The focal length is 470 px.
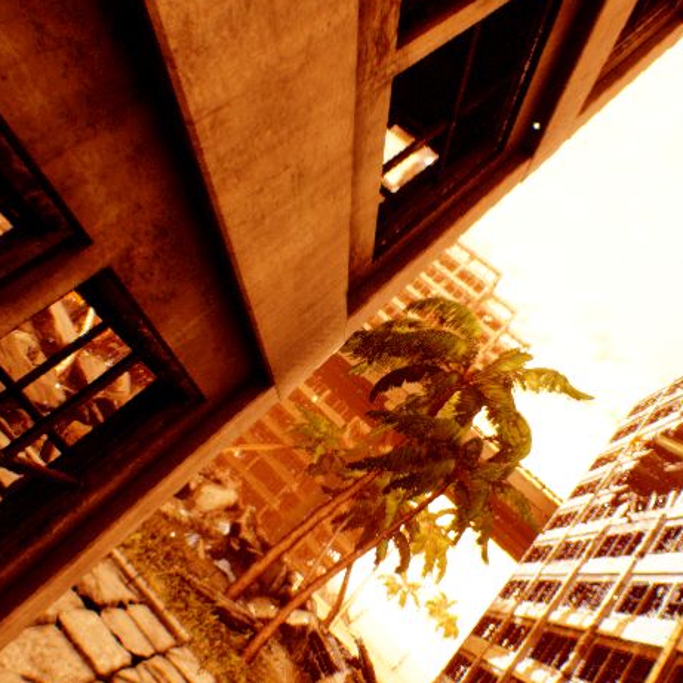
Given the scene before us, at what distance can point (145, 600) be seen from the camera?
729 centimetres

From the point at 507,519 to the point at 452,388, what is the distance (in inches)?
1212

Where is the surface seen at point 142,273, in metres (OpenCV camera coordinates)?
(-0.72, -0.24, 1.81)

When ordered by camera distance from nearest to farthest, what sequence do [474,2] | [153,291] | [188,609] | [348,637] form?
1. [153,291]
2. [474,2]
3. [188,609]
4. [348,637]

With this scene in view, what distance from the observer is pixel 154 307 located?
77.9 inches

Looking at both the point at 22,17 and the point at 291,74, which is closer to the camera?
the point at 22,17

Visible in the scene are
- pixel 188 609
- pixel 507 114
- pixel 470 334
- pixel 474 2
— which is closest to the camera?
pixel 474 2

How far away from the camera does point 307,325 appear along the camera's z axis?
2883mm

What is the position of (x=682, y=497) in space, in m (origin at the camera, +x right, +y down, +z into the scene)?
(15.52, 7.09, 20.19)

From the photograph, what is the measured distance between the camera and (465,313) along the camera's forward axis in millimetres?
13967

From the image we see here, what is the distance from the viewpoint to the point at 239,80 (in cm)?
140

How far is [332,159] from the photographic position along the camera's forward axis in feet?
6.45

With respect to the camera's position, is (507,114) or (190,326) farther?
(507,114)

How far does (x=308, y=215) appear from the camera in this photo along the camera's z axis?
211 centimetres

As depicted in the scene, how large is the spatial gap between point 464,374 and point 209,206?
14.5 metres

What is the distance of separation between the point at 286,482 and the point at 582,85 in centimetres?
5510

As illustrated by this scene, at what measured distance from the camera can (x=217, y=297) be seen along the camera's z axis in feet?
7.38

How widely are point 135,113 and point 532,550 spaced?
3806cm

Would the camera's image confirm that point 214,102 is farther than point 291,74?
No

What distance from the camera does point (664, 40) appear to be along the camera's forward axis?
16.2 feet

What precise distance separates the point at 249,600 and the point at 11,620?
52.3 ft

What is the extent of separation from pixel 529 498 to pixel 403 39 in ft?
135

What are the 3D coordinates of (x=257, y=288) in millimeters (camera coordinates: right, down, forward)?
(-374, -236, 2189)
